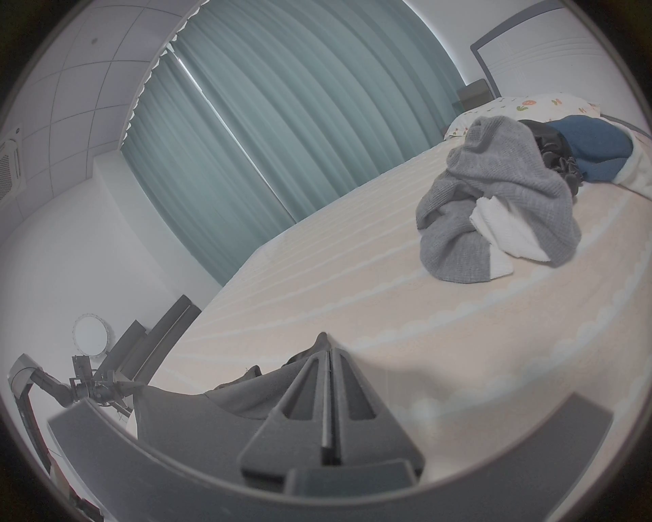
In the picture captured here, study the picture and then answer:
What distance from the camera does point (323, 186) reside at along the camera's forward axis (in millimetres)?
1313

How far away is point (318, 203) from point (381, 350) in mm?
1355

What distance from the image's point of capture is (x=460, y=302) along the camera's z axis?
0.482 ft

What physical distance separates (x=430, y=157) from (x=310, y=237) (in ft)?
2.021

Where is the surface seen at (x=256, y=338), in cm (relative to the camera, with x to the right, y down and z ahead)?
(-13.6, 15.4, 31.7)

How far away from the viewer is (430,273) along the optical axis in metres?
0.197

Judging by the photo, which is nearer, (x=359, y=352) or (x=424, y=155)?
(x=359, y=352)

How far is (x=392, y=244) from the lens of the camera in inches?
11.89

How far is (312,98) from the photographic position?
97.1 centimetres

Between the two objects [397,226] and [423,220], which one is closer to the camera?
[423,220]

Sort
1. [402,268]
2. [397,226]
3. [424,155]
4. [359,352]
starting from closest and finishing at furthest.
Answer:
[359,352] < [402,268] < [397,226] < [424,155]

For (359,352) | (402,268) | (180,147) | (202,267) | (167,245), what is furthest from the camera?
(202,267)

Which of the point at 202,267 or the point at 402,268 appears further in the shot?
the point at 202,267

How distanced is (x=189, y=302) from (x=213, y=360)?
2114 mm

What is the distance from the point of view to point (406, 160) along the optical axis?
1.106 meters

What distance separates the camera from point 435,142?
100.1 centimetres

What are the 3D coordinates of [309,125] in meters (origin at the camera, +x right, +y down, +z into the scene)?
(-0.115, -0.983, 1.088)

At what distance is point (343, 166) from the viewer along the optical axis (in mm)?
1213

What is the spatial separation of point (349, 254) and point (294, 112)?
4.242 feet

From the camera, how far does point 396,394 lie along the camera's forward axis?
4.74 inches

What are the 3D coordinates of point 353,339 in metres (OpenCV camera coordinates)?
(0.033, 0.092, 0.195)

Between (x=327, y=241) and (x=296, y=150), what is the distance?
1065 millimetres

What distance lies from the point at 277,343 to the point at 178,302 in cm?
229.6
